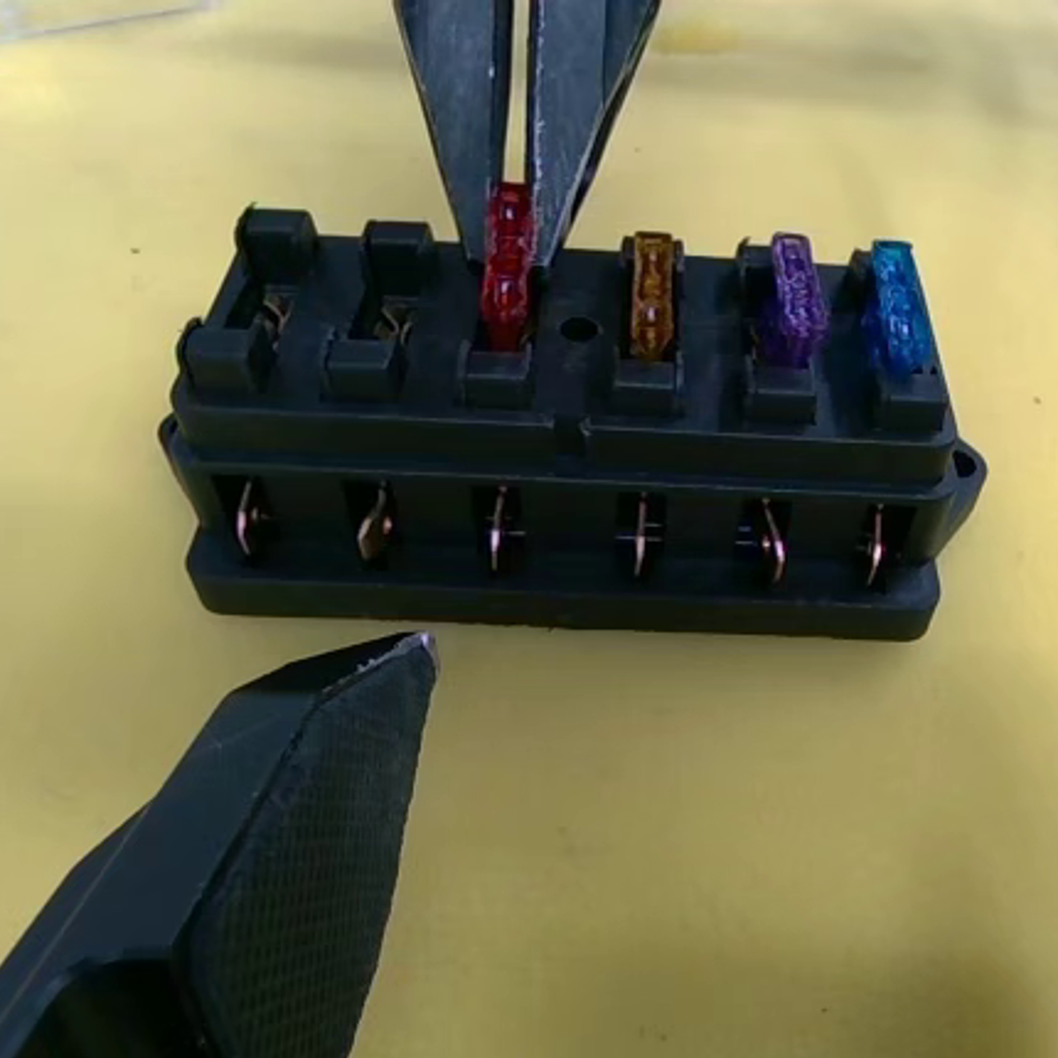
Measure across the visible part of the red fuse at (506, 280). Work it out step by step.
Real size ≈ 1.9 cm
Edges: (504, 348), (509, 183)
Size in pixels = √((509 - 504)² + (348 - 183)²) = 165 px
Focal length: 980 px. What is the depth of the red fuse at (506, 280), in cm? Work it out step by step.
Depth = focal length × real size / size in pixels = 980 × 1.9 / 165 = 11.3 cm
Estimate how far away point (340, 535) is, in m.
0.120
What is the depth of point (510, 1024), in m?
0.095
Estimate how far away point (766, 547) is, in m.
0.120
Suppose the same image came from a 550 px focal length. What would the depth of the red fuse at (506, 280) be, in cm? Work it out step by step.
Depth = focal length × real size / size in pixels = 550 × 1.9 / 165 = 6.3 cm
